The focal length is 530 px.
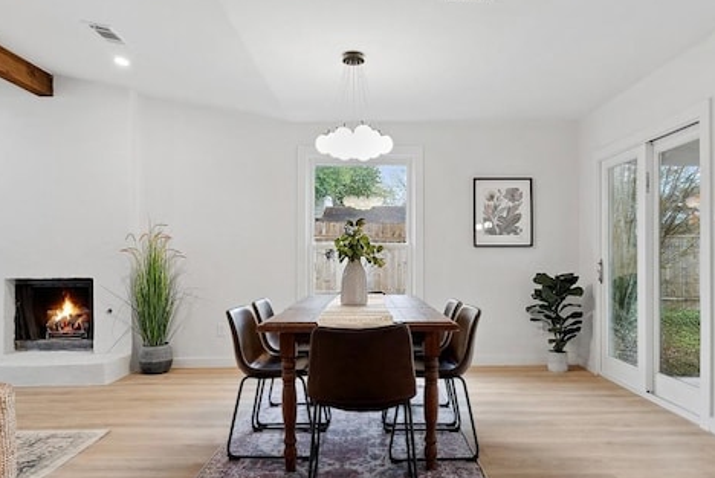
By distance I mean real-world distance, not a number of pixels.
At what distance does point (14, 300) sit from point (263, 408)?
2965 millimetres

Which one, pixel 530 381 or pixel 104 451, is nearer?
pixel 104 451

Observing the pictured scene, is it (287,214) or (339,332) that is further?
(287,214)

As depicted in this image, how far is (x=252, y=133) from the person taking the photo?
5.47 m

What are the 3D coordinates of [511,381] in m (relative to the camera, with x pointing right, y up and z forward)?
(1.37, -1.27, 4.70)

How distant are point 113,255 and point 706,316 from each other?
15.9 feet

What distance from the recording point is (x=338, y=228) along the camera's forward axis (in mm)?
5597

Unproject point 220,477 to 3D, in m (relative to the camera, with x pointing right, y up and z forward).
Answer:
(-0.68, -1.18, 2.60)

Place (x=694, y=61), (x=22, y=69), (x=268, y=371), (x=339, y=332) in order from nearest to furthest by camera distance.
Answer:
(x=339, y=332)
(x=268, y=371)
(x=694, y=61)
(x=22, y=69)

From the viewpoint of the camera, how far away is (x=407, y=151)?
553cm

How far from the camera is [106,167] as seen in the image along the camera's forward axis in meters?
5.10

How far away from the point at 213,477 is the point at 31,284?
11.8ft

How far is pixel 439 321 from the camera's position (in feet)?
8.69

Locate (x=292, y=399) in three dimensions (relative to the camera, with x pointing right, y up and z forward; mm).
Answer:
(-332, -820, 2694)

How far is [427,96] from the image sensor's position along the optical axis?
15.6 ft

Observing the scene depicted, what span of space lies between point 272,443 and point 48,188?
355 centimetres

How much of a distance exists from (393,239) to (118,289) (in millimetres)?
2755

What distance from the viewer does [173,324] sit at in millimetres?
5348

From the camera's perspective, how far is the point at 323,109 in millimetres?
5160

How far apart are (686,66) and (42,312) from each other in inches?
232

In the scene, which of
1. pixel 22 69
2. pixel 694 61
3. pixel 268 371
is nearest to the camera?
pixel 268 371

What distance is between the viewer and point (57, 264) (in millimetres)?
5049

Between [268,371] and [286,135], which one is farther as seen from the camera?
[286,135]
